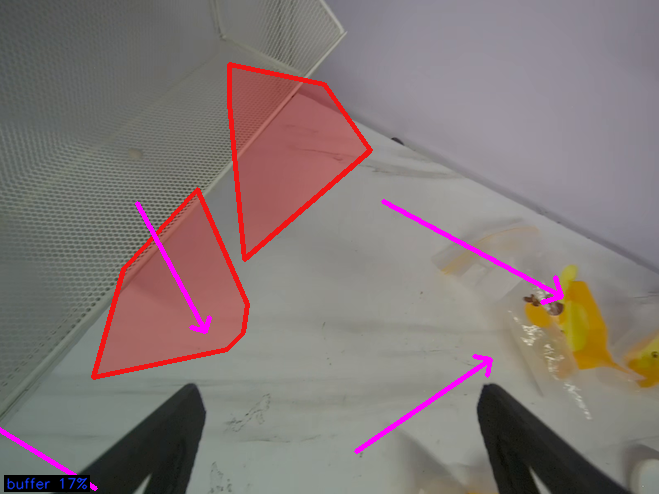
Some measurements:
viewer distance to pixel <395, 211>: 39.5 centimetres
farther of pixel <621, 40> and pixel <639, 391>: pixel <639, 391>
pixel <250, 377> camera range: 28.2 centimetres
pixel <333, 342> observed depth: 30.6 centimetres
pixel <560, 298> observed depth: 30.9 centimetres
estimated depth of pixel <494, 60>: 33.8 centimetres
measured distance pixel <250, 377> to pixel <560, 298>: 35.5 centimetres
